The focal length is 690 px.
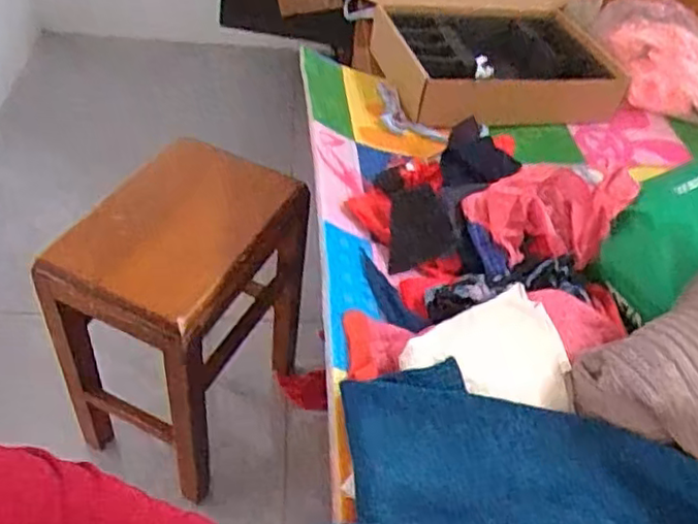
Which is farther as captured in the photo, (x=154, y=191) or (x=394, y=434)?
(x=154, y=191)

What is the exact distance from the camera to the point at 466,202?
880 millimetres

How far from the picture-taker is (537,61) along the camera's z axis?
4.170 feet

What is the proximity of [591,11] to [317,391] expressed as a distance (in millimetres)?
874

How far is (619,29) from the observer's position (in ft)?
4.113

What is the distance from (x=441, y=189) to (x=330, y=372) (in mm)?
323

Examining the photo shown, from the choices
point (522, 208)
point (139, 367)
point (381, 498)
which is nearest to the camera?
point (381, 498)

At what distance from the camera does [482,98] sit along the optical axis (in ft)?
3.615

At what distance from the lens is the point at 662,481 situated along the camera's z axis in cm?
64.4

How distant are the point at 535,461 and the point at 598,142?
68.7cm

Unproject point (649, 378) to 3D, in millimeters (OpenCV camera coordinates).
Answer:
(272, 105, 619)

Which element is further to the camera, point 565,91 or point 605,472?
point 565,91

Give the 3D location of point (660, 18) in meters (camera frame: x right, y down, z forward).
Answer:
(0.565, -0.443, 1.244)

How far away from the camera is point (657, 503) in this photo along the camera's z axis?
636 millimetres

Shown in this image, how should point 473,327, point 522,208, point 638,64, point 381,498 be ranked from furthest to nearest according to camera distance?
1. point 638,64
2. point 522,208
3. point 473,327
4. point 381,498

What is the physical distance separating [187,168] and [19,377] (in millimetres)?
703

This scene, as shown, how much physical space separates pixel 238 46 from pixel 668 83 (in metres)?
1.261

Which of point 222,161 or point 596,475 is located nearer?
point 596,475

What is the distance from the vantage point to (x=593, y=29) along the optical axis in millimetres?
1257

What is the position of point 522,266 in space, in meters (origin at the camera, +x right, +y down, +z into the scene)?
(0.211, 0.006, 0.831)

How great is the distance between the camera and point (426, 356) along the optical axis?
26.31 inches

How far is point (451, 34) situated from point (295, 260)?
50.5cm

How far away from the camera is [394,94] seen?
1.154 m
